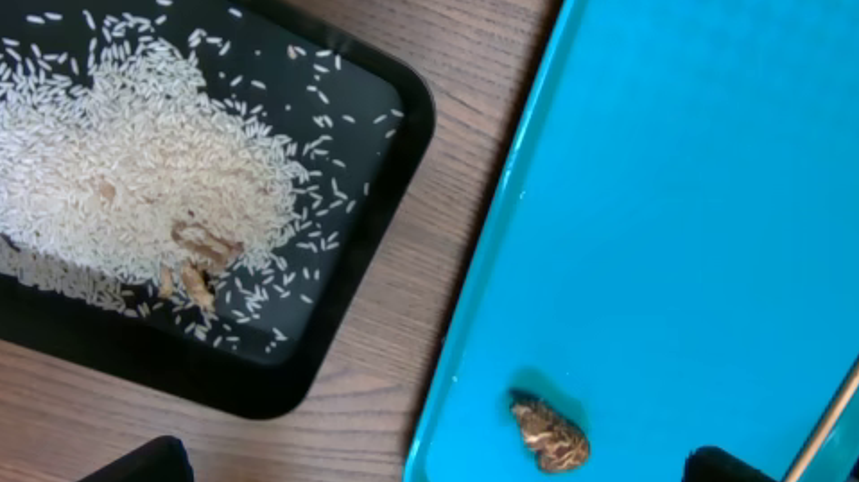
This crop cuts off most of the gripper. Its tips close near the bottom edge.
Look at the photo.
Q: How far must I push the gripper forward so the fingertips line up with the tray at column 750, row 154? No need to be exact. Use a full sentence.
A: Moving straight along its axis, the tool tip reaches the level of the tray at column 750, row 154 after 25 cm.
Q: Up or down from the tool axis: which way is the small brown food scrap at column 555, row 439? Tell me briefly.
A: Move the gripper down.
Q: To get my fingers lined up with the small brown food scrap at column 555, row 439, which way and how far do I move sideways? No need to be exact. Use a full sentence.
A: Measured sideways from the fingers, the position of the small brown food scrap at column 555, row 439 is 7 cm to the right.
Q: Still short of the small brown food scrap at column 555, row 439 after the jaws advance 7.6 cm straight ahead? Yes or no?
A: yes
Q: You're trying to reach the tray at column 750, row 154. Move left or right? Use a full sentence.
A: From the hand's current position, the tray at column 750, row 154 is to the right.
